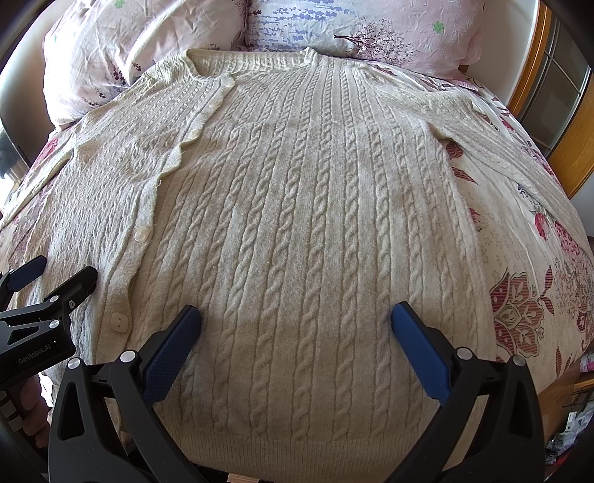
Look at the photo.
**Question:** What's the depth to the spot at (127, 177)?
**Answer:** 0.153 m

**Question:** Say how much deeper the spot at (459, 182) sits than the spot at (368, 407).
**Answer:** 0.071 m

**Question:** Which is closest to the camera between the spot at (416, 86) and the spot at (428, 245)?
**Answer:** the spot at (428, 245)

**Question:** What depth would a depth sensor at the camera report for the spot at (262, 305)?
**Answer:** 0.109 m

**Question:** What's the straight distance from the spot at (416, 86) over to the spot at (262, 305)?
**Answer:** 0.361 m

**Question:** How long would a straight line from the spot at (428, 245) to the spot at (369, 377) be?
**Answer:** 0.083 m

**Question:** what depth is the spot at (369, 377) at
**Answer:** 0.091 m

